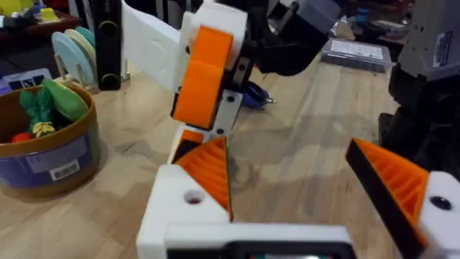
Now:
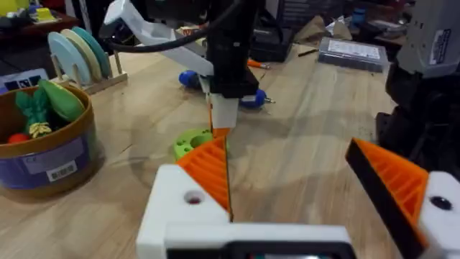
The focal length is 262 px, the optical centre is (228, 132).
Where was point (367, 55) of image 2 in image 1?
[370, 55]
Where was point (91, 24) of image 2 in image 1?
[94, 24]
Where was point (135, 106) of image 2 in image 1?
[137, 106]
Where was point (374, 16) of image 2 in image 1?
[377, 16]
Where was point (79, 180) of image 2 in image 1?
[81, 179]
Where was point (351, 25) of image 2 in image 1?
[354, 25]
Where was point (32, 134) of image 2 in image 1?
[36, 134]
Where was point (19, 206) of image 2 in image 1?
[22, 205]
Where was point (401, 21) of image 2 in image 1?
[404, 22]
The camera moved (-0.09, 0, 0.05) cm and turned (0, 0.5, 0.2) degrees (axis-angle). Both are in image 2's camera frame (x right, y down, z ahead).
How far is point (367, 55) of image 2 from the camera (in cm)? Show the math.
Same point in image 1: (370, 55)
Lens distortion: small
Corrected for the turn = (370, 55) rotated by (0, -0.5, -0.2) degrees = (367, 55)
Shift in x = 367 − 367 = 0 px, too small to triangulate
Estimated depth ≈ 79.7 cm
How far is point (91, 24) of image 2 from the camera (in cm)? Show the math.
Same point in image 1: (94, 24)
Lens distortion: small
Corrected for the turn = (94, 24) rotated by (0, -0.5, -0.2) degrees = (91, 24)
Shift in x = 91 − 91 = 0 px, too small to triangulate
Estimated depth ≈ 264.1 cm
